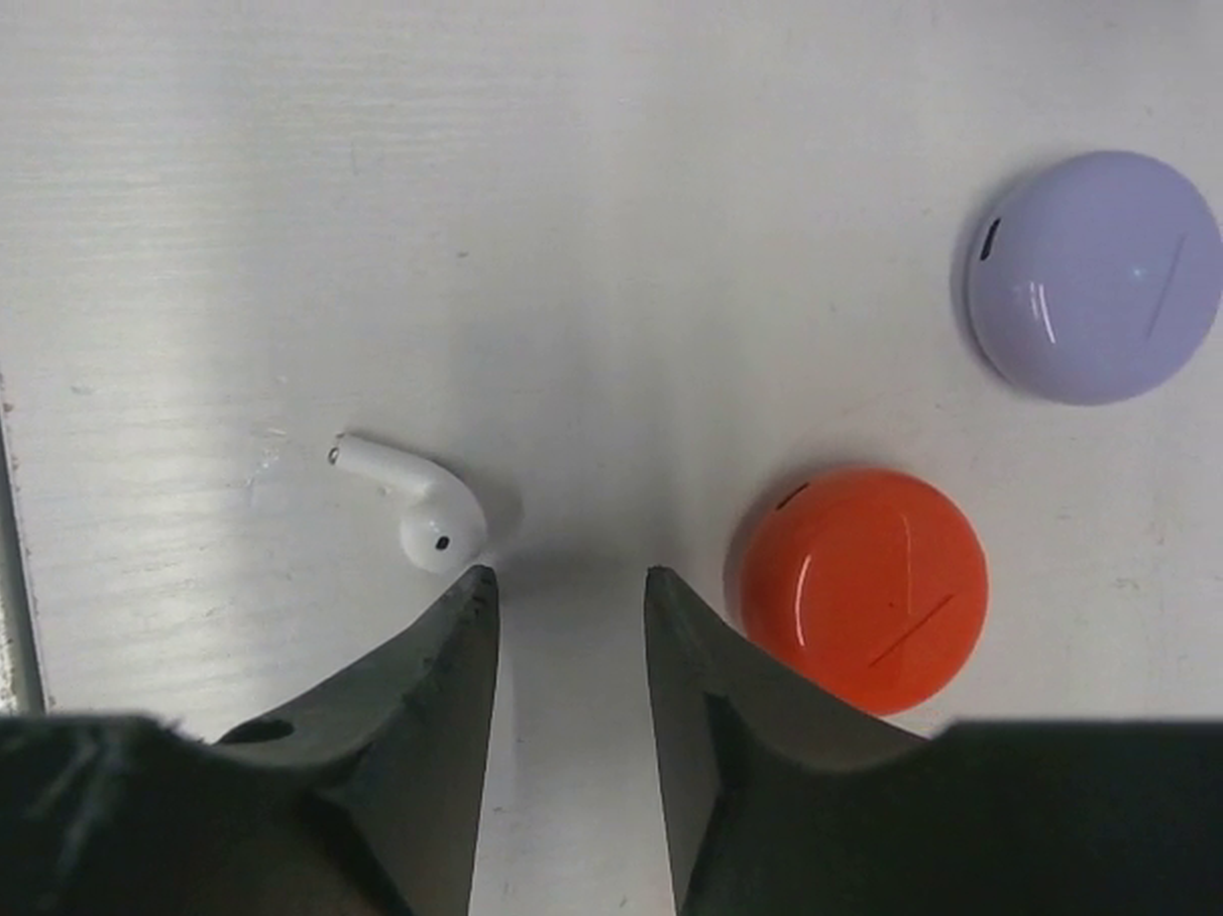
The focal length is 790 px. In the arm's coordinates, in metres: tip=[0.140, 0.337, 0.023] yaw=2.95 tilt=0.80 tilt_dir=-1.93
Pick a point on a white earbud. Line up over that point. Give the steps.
White earbud: at (445, 523)
Where the gripper would land: (567, 576)
Error right in the image ≈ -0.024 m
Error up in the image ≈ 0.011 m
Image right, in the arm's axes = (cos(yaw), sin(yaw)) = (cos(2.95), sin(2.95)) = (-0.982, 0.190)
Image up, in the arm's axes = (-sin(yaw), cos(yaw)) = (-0.190, -0.982)
Move = error right × image right + error up × image up = -0.024 × (-0.982, 0.190) + 0.011 × (-0.190, -0.982) = (0.021, -0.015) m
New position = tip + move = (0.140, 0.337) + (0.021, -0.015) = (0.161, 0.322) m
Distance to move = √(0.021² + (-0.015)²) = 0.026 m
Lined up before moving (within 0.02 m)? 0.026 ≥ 0.02, so no
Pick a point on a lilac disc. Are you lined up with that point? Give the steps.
Lilac disc: at (1094, 267)
Where the gripper would land: (567, 576)
Error right in the image ≈ 0.097 m
Error up in the image ≈ 0.060 m
Image right, in the arm's axes = (cos(yaw), sin(yaw)) = (cos(2.95), sin(2.95)) = (-0.982, 0.190)
Image up, in the arm's axes = (-sin(yaw), cos(yaw)) = (-0.190, -0.982)
Move = error right × image right + error up × image up = 0.097 × (-0.982, 0.190) + 0.060 × (-0.190, -0.982) = (-0.107, -0.040) m
New position = tip + move = (0.140, 0.337) + (-0.107, -0.040) = (0.033, 0.297) m
Distance to move = √((-0.107)² + (-0.040)²) = 0.114 m
Lined up (within 0.02 m)? 0.114 ≥ 0.02, so no
